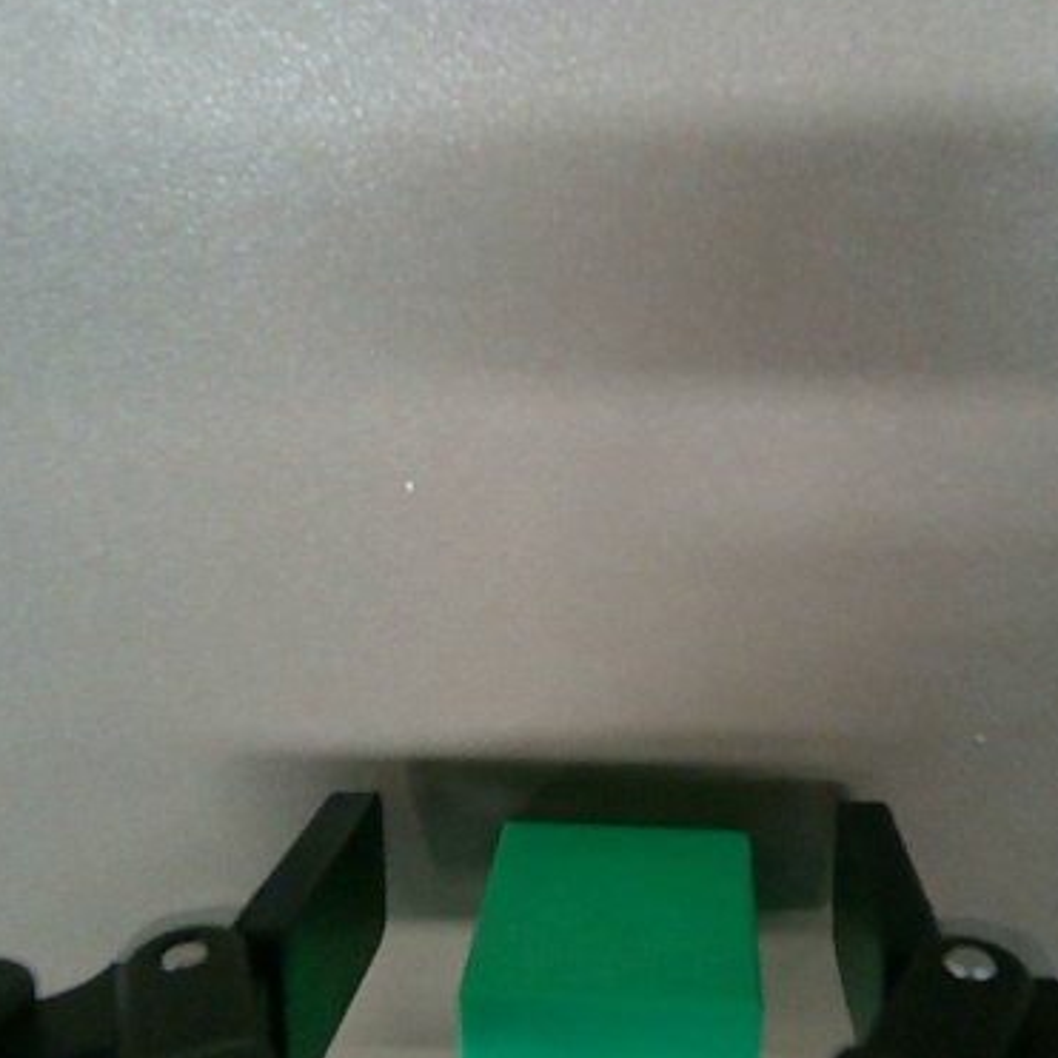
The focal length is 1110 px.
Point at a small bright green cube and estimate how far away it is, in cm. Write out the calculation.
Pixel: (614, 976)
Endpoints: (463, 985), (759, 985)
Size in pixels = 759 - 463 = 296 px
Real size ≈ 3.3 cm
Depth = focal length * real size / size in pixels = 1110 * 3.3 / 296 = 12.4 cm
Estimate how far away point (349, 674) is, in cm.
14.6
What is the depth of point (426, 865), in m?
0.154
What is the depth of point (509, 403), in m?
0.136
